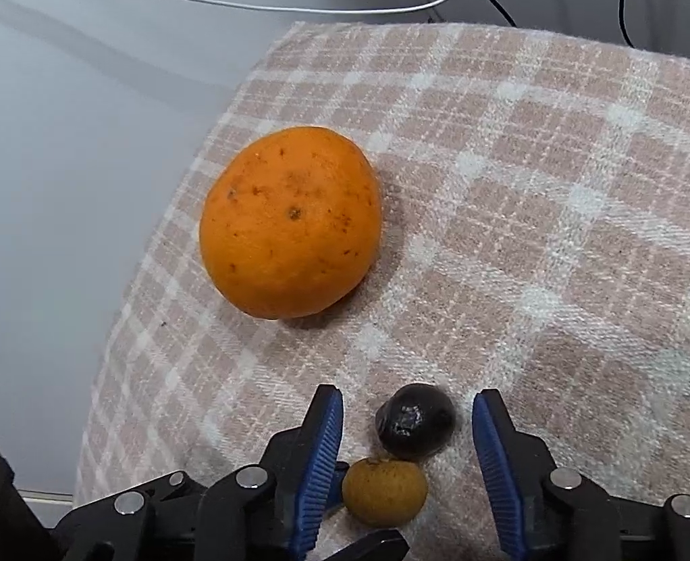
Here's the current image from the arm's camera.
the small dark fruit at 416,419 depth estimate - 11.2cm.
the surface at 191,76 distance from the small dark fruit at 416,419 - 27.8cm.
the surface at 618,261 distance from viewpoint - 10.7cm.
larger camera distance the surface at 191,76 or the surface at 337,372 - The surface at 191,76.
camera-to-surface at 300,535 distance - 6.6cm.
the surface at 285,279 to the surface at 300,535 straight line - 8.2cm.
